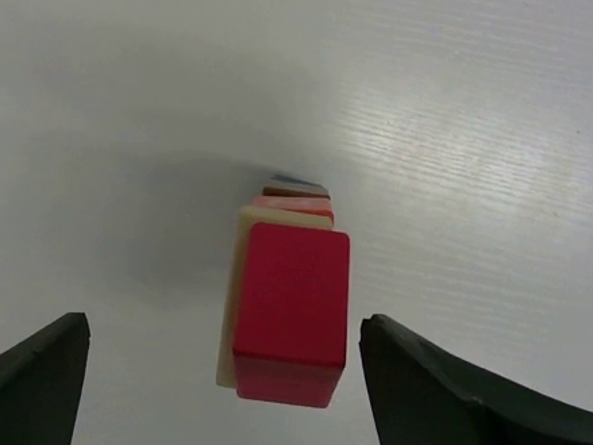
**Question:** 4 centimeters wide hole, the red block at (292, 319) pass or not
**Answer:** Yes.

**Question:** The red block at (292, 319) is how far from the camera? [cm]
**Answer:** Roughly 14.5 centimeters.

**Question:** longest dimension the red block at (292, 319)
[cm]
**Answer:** Roughly 5.4 centimeters.

